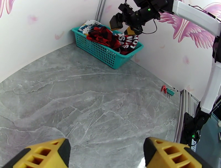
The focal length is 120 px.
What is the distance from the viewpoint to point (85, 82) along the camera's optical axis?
1.481 ft

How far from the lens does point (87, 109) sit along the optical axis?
372mm

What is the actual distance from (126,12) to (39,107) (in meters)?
0.459

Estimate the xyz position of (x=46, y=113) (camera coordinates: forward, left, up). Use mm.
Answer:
(320, 189, -84)

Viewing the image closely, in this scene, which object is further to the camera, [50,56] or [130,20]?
[50,56]

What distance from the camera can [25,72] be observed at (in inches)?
15.80

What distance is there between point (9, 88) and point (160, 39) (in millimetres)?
782

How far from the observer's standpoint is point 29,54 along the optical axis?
1.401 ft

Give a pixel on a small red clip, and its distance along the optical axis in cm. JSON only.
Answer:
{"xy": [164, 89], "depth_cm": 54.6}

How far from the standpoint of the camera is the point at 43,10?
35.0 cm

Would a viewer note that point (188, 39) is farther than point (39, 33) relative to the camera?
Yes

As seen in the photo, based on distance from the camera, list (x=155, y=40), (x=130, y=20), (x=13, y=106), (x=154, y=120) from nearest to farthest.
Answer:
(x=13, y=106), (x=130, y=20), (x=154, y=120), (x=155, y=40)

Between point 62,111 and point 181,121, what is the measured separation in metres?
0.492

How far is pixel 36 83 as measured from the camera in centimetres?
38.3

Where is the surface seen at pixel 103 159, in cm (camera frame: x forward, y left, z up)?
(27.0, 1.2, -20.0)

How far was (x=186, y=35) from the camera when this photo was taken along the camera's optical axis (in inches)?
18.54

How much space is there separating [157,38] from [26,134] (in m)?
0.744

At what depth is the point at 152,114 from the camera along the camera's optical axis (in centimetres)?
42.3
